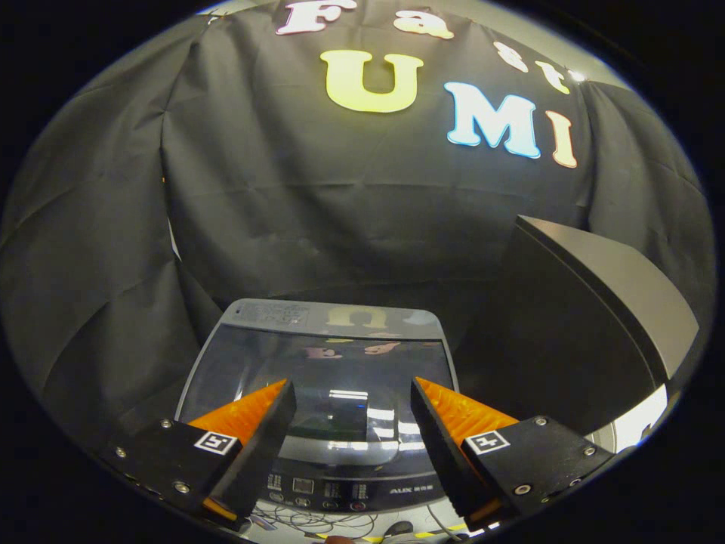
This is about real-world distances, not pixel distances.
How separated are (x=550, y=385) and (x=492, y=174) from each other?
75.7 centimetres

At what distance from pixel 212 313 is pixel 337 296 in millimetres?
436

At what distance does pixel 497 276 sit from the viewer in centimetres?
34.9

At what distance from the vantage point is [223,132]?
485mm

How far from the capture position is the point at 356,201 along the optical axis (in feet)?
2.270

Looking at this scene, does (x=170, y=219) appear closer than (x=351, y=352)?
No

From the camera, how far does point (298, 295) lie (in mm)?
789

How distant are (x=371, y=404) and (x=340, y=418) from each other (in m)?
0.045

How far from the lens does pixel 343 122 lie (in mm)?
585

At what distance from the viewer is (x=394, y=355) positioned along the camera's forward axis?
0.336 metres

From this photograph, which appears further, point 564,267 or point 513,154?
point 513,154

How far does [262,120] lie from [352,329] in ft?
2.150

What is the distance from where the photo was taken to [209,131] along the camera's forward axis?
462 millimetres

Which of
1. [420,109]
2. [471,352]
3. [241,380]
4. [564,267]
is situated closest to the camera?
[564,267]

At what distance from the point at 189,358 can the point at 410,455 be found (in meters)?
0.747

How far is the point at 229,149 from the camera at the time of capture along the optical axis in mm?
521

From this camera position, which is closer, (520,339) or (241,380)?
(520,339)

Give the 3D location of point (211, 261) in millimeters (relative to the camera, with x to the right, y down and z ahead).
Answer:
(-447, -42, 639)

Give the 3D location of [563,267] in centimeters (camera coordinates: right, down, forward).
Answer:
(21.4, -0.8, 19.9)

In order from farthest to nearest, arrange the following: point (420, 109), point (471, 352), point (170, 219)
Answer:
point (420, 109)
point (170, 219)
point (471, 352)

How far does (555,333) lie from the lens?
0.197 metres

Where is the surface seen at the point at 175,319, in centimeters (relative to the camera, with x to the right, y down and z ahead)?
(-54.7, 15.4, 56.0)

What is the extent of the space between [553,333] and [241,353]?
0.412 m
